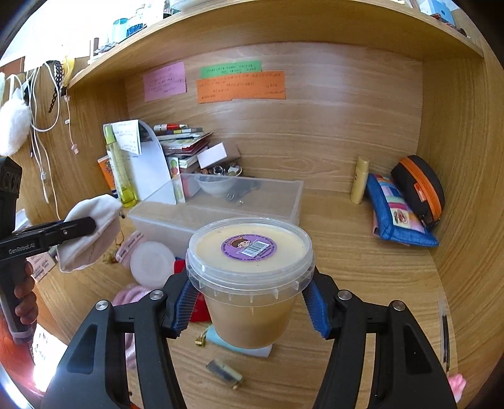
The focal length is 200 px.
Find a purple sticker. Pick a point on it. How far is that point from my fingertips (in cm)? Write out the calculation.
Where the fingertips would meet: at (250, 262), depth ~ 12.9 cm
Purple sticker: at (244, 247), depth ~ 9.4 cm
Forward = object depth - fingertip depth = 9.4 - 12.9 = -3.5 cm
Right of the fingertips ~ -0.3 cm
Down from the fingertips ~ -1.8 cm
Distance = sqrt(forward**2 + right**2 + down**2) = sqrt((-3.5)**2 + (-0.3)**2 + (-1.8)**2) = 3.9 cm
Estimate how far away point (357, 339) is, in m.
0.047
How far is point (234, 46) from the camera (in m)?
0.309
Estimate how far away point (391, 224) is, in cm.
23.8
